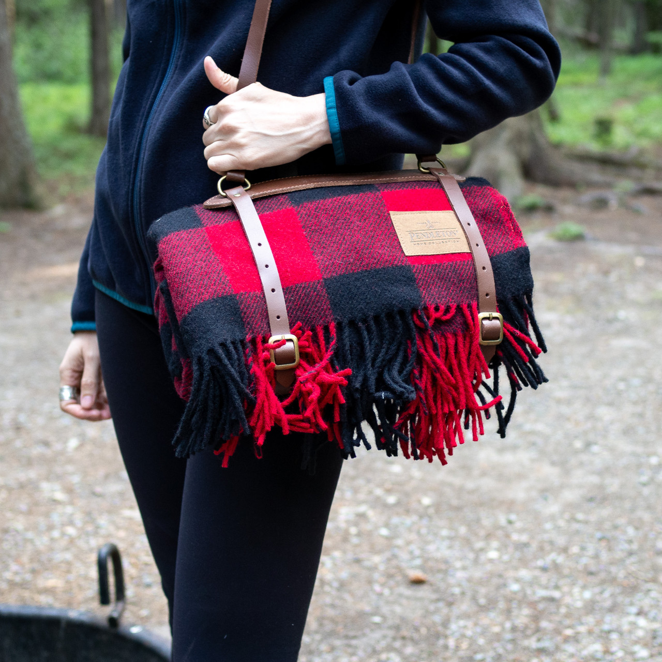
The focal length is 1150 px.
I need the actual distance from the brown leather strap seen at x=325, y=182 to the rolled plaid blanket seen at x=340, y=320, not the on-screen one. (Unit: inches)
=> ~6.0 in
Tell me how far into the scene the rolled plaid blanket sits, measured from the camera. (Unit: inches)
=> Its depth is about 41.0 in.
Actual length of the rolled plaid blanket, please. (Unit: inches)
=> It measures roughly 13.6 in.
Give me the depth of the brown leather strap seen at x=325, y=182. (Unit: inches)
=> About 43.6 in.
